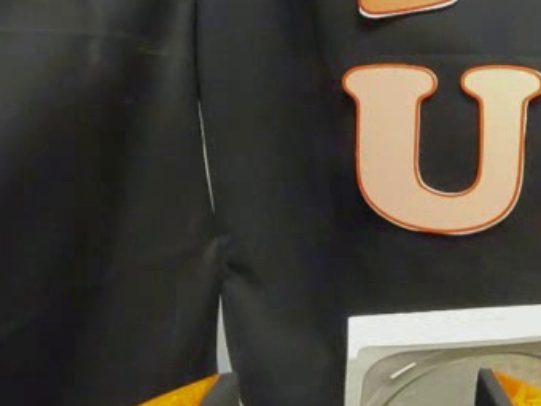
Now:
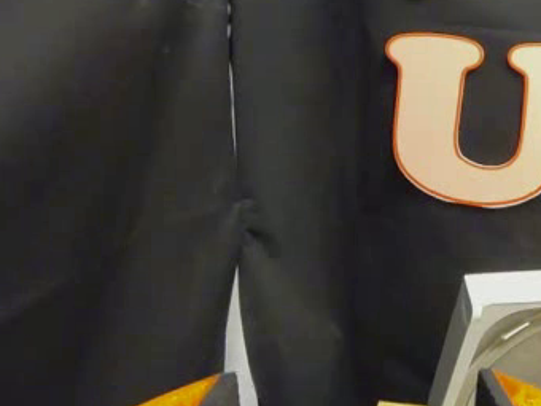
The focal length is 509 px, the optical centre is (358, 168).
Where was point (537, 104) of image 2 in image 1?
[493, 128]
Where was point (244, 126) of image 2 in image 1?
[217, 163]
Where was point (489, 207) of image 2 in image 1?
[454, 234]
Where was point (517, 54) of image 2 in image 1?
[470, 79]
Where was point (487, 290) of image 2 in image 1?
[369, 333]
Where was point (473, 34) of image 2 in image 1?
[425, 61]
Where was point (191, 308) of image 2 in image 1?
[174, 337]
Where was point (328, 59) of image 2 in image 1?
[292, 95]
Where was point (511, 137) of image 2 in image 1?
[471, 163]
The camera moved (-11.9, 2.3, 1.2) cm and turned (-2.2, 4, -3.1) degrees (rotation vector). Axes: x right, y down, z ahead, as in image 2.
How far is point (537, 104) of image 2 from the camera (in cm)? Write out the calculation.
In image 1: (493, 128)
Lens distortion: too large to triangulate
Depth by eye ≈ 75.9 cm
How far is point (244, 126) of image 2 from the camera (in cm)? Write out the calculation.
In image 1: (217, 163)
Lens distortion: too large to triangulate
Depth by eye ≈ 87.6 cm
